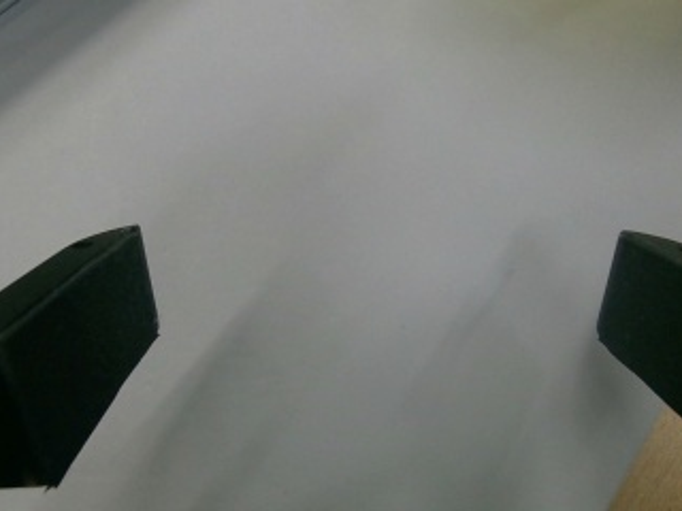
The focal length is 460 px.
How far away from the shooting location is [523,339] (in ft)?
0.380

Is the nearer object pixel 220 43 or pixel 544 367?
pixel 544 367

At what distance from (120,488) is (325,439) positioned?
0.050 metres

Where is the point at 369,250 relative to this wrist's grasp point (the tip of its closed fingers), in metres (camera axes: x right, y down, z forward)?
(-0.003, -0.004, 0.017)

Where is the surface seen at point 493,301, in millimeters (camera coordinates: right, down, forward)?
(40, 12, 120)

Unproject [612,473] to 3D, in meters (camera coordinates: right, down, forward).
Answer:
(0.061, 0.049, 0.103)

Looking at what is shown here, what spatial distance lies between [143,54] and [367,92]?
0.082 metres

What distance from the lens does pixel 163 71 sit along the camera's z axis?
15.9cm

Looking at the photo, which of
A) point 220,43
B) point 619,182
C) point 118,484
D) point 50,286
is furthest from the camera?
point 220,43

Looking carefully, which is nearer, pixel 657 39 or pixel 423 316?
pixel 423 316

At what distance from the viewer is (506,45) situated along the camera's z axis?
15.3 cm

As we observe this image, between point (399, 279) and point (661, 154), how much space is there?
0.086 meters

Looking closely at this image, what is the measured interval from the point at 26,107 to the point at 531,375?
0.179m

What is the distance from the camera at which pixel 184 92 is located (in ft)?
0.509

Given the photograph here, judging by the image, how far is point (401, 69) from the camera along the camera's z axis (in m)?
0.152

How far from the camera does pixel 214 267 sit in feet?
0.426

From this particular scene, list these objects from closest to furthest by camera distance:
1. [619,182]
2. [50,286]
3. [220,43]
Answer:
1. [50,286]
2. [619,182]
3. [220,43]

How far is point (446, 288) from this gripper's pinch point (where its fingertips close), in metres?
0.021

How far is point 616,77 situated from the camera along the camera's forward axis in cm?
14.4

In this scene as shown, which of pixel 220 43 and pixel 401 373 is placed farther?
pixel 220 43

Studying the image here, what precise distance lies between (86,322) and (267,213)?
0.070m

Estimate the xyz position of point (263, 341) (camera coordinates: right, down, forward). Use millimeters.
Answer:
(-20, 22, 121)

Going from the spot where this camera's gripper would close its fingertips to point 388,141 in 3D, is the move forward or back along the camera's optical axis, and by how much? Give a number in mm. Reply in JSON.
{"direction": "forward", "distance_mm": 30}

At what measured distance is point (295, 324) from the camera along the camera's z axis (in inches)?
4.79

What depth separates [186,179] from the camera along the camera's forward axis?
0.465 feet

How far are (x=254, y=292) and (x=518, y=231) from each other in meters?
0.075

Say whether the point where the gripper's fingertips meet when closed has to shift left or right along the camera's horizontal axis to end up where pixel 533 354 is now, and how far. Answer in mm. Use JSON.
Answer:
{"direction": "right", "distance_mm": 37}
